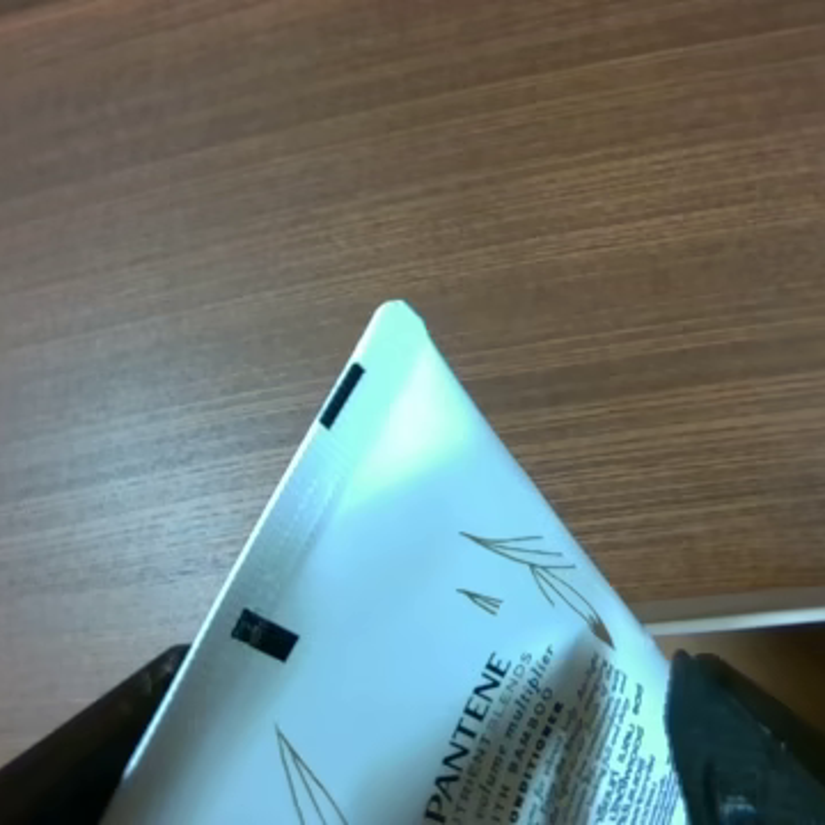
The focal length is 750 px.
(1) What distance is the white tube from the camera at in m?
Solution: 0.092 meters
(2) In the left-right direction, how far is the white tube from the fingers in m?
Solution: left: 0.004 meters
